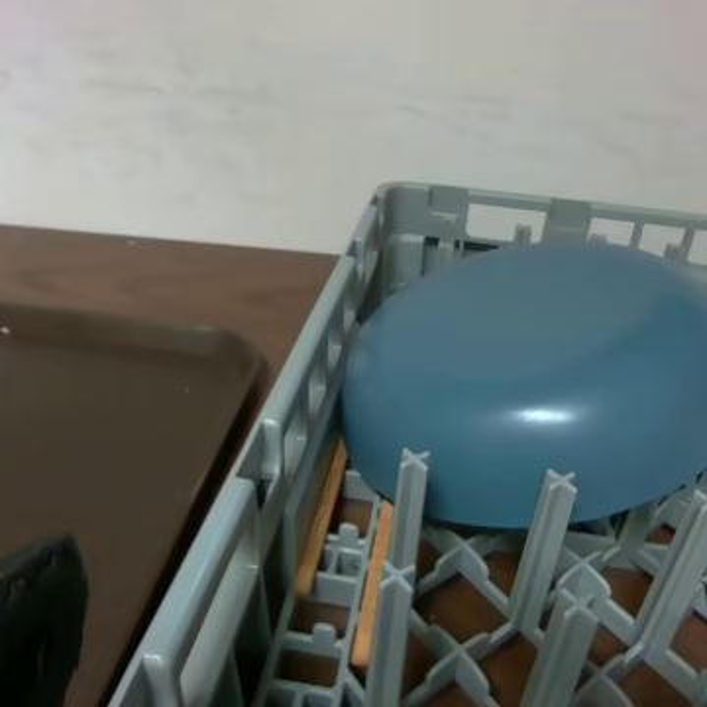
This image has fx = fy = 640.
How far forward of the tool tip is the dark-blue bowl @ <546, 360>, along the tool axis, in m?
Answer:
About 0.163 m
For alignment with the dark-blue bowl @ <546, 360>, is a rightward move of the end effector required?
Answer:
Yes
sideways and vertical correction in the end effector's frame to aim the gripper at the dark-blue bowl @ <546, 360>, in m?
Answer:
Right by 0.064 m and down by 0.040 m
